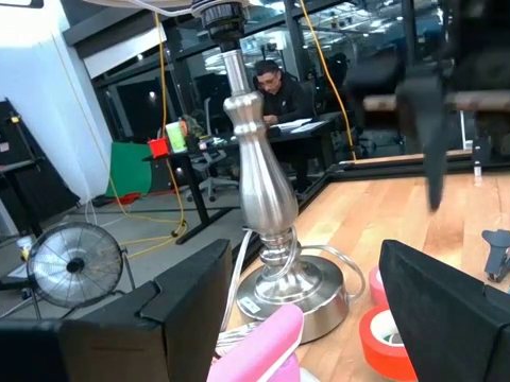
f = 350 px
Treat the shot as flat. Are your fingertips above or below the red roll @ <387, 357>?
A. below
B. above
B
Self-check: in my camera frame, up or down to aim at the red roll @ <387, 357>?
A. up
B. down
B
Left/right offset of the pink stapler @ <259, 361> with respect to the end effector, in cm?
left by 2.0 cm
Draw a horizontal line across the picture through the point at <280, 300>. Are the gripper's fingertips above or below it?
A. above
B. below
A
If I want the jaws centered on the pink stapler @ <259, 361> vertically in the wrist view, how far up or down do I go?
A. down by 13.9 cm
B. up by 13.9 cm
A
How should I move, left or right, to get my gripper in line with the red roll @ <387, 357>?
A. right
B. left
A
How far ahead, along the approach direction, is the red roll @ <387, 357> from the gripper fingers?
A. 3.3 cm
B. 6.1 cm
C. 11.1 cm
C
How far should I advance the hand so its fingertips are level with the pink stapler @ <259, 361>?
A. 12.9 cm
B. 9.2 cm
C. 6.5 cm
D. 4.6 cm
B
